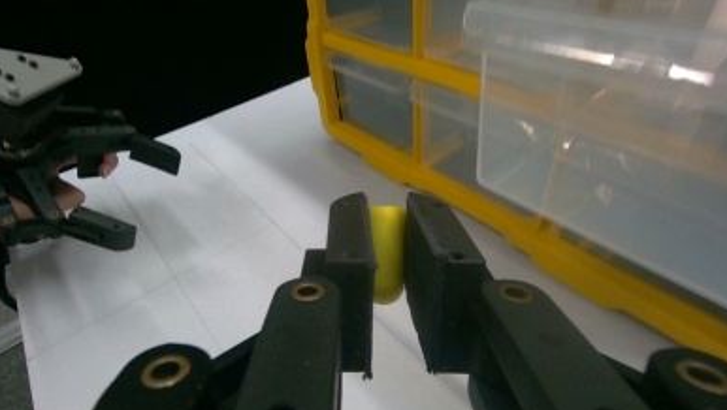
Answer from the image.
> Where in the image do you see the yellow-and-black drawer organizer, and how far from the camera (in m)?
<366, 87>, 0.38 m
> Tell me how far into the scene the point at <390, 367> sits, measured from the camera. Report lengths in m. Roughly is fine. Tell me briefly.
Around 0.25 m.
